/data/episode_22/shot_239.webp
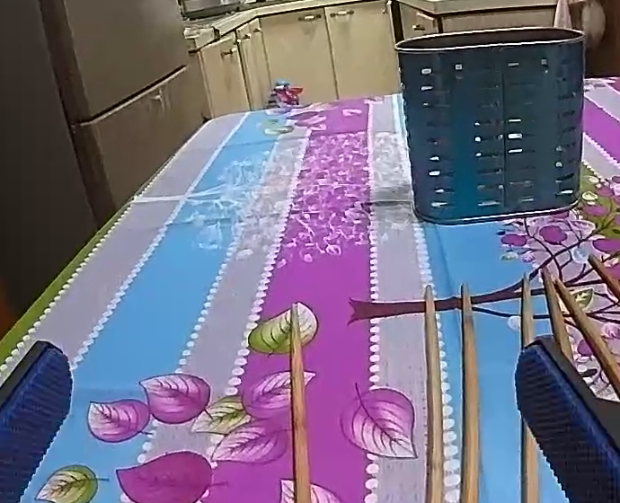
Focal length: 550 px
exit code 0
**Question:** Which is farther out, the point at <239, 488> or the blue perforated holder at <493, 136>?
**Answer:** The blue perforated holder at <493, 136>.

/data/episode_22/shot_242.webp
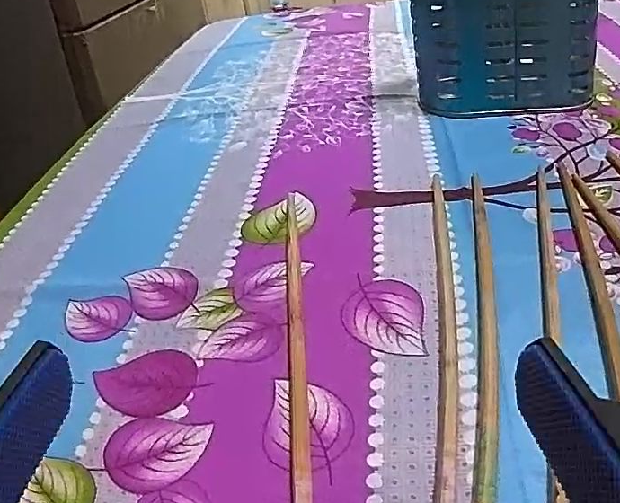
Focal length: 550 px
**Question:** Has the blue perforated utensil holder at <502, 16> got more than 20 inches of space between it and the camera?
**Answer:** Nope.

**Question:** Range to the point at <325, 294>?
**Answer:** 11 inches.

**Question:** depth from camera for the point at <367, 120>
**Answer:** 16 inches.

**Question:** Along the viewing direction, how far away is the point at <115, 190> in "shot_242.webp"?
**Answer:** 15 inches.

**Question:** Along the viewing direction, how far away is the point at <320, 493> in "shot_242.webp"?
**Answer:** 7 inches.

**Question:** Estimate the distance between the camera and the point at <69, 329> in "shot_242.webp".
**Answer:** 11 inches.

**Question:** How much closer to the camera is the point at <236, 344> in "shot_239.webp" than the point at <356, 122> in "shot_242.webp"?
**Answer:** 3 inches.

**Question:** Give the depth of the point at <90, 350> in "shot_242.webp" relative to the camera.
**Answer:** 10 inches.

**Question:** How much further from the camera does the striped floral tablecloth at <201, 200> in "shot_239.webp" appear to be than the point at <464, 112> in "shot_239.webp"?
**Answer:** 7 inches.

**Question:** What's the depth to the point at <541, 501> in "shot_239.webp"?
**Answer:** 8 inches.

